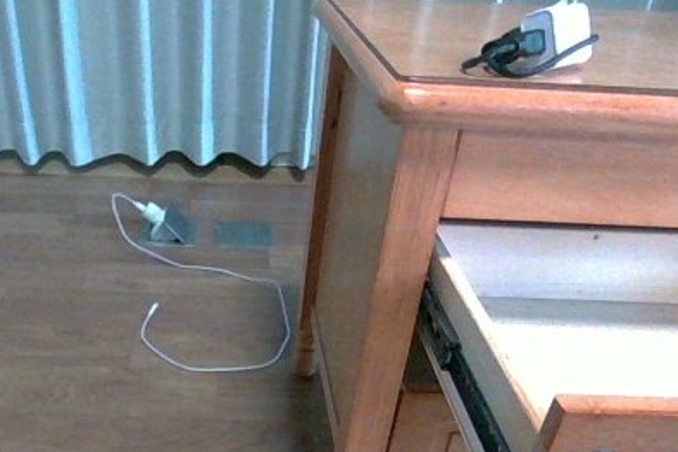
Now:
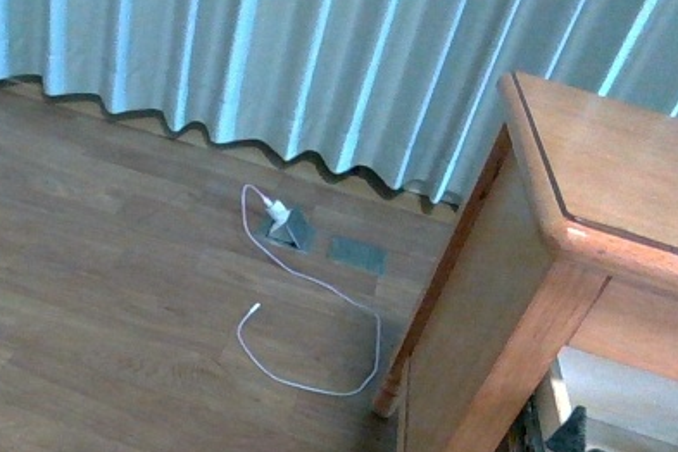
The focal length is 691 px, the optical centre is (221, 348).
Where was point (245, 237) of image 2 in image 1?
[127, 245]
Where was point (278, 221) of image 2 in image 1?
[156, 223]
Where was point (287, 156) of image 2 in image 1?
[150, 161]
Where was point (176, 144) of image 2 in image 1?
[37, 177]
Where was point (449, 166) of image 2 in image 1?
[307, 130]
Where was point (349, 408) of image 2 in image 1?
[272, 376]
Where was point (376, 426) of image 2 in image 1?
[303, 386]
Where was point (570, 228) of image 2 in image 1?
[407, 89]
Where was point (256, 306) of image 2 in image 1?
[154, 306]
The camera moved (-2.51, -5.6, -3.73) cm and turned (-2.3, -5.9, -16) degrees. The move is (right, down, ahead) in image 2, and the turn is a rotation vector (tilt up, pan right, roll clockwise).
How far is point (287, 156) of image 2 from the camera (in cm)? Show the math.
Match in image 1: (150, 161)
Lens distortion: small
Corrected for the turn = (150, 161) rotated by (2.3, 5.9, 16) degrees = (279, 129)
Disparity in y = 129 − 156 = -27 px
Pixels from centre = 129 − 348 = -219 px
Depth = (focal length × move down − pixels from centre × move ahead) ÷ disparity = (691 × (-5.6) − (-219) × (-3.73)) ÷ (-27) = (-3869.6 − 816.87) ÷ (-27) = -4686.47 ÷ (-27) = 173.6 cm
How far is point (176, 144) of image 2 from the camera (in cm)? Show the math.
Match in image 1: (37, 177)
Lens distortion: small
Corrected for the turn = (37, 177) rotated by (2.3, 5.9, 16) degrees = (166, 117)
Disparity in y = 117 − 144 = -27 px
Pixels from centre = 117 − 348 = -231 px
Depth = (focal length × move down − pixels from centre × move ahead) ÷ disparity = (691 × (-5.6) − (-231) × (-3.73)) ÷ (-27) = (-3869.6 − 861.63) ÷ (-27) = -4731.23 ÷ (-27) = 175.2 cm
